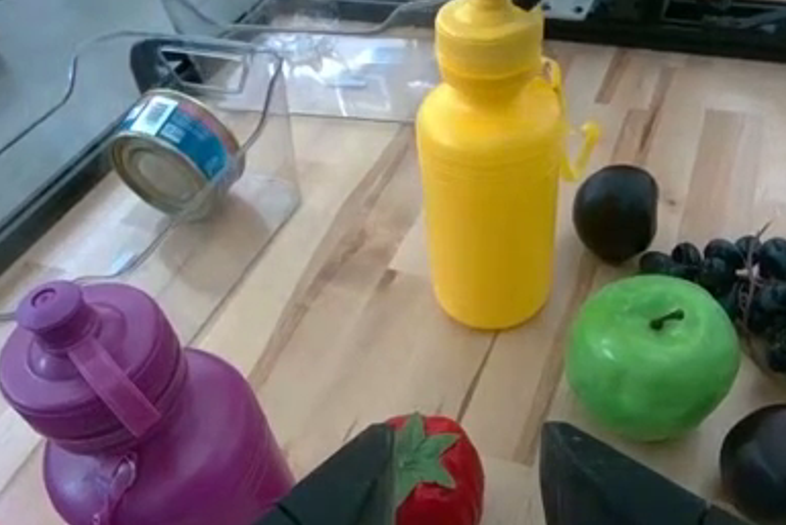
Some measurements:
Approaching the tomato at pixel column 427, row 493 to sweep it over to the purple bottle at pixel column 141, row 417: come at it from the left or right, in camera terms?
right

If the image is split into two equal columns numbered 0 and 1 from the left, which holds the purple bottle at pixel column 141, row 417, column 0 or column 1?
column 0

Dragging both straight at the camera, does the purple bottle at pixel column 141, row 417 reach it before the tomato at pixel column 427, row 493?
yes

